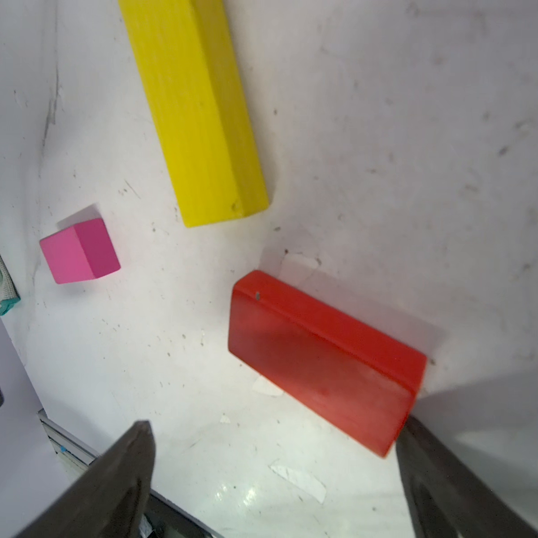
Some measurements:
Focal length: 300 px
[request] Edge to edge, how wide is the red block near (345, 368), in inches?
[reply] Close to 1.2 inches.
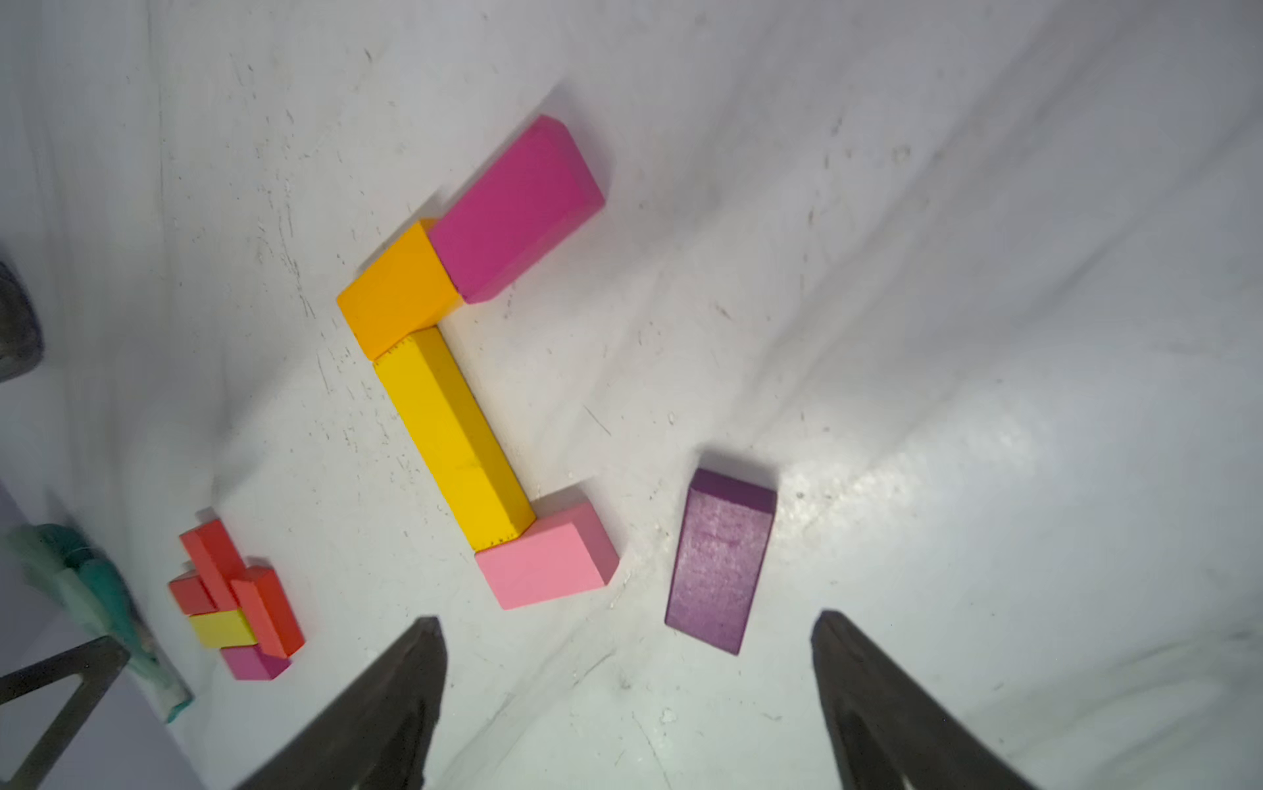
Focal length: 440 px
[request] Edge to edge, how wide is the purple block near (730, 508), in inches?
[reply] Close to 1.1 inches.
